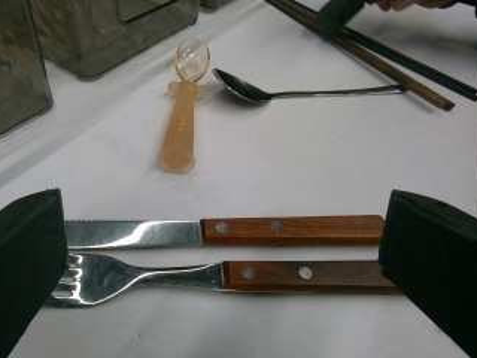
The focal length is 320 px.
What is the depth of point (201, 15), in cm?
33.0
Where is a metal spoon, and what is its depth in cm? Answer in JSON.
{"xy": [236, 85], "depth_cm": 23.6}
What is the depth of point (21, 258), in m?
0.069
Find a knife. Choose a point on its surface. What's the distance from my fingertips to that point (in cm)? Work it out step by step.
Where the fingertips would meet: at (221, 200), depth ≈ 11.4 cm
Knife: at (357, 228), depth ≈ 16.5 cm
Ahead = object depth - fingertip depth = 16.5 - 11.4 = 5.1 cm
Right of the fingertips ≈ 7.4 cm
Down from the fingertips ≈ 1.8 cm
Total distance = √(ahead² + right² + down²) = √(5.1² + 7.4² + 1.8²) = 9.2 cm
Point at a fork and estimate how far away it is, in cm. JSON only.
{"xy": [97, 278], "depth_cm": 14.2}
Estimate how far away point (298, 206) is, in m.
0.185
